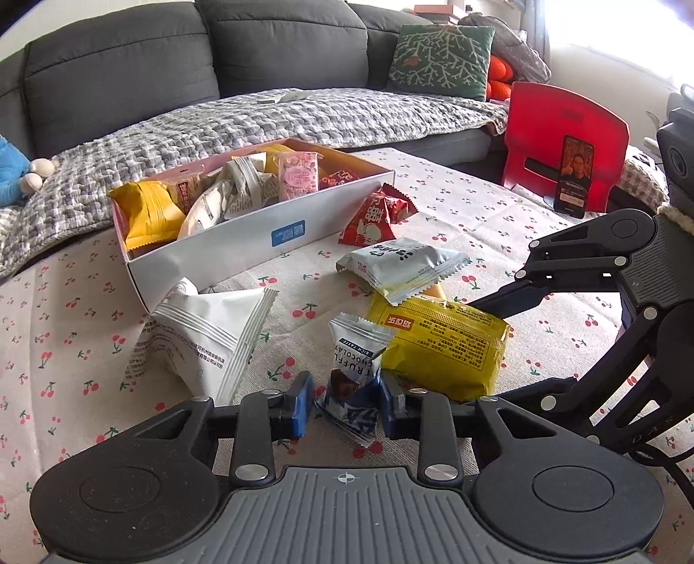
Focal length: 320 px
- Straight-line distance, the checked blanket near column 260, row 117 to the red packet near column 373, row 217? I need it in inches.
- 12.5 in.
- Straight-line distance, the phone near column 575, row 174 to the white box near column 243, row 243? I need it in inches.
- 25.1 in.
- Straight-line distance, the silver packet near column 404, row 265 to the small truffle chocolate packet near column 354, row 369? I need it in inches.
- 3.3 in.
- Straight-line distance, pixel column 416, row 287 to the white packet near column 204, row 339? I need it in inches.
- 4.7 in.
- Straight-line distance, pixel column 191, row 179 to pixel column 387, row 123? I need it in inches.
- 15.9 in.
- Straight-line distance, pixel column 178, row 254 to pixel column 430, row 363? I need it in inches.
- 6.9 in.
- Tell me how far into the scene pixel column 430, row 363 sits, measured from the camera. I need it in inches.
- 6.2 in.
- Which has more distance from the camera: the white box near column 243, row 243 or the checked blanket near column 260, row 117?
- The checked blanket.
